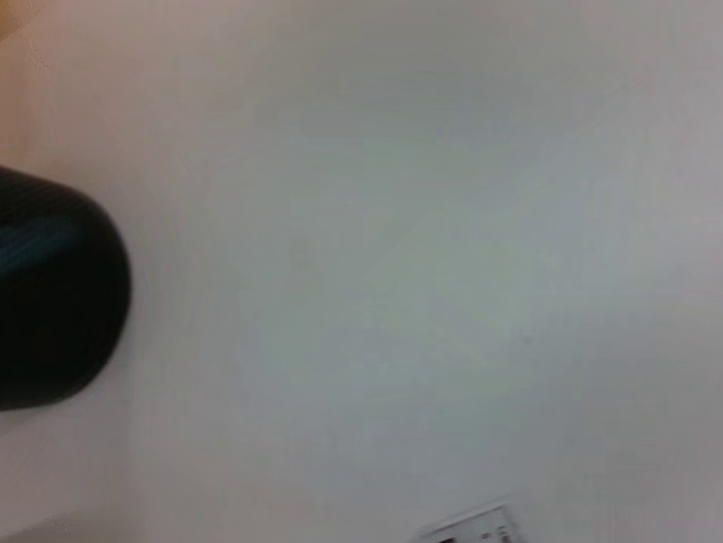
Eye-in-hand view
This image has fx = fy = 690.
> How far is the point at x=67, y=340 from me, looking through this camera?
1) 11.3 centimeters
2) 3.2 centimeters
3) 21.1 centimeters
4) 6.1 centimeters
3
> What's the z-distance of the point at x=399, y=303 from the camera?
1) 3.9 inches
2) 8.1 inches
2
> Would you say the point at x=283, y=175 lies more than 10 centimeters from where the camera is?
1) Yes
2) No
1
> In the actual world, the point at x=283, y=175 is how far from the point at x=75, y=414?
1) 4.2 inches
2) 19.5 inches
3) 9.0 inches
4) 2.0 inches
1
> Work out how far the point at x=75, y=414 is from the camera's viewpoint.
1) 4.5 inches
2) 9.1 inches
2
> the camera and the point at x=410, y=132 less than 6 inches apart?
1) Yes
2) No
2
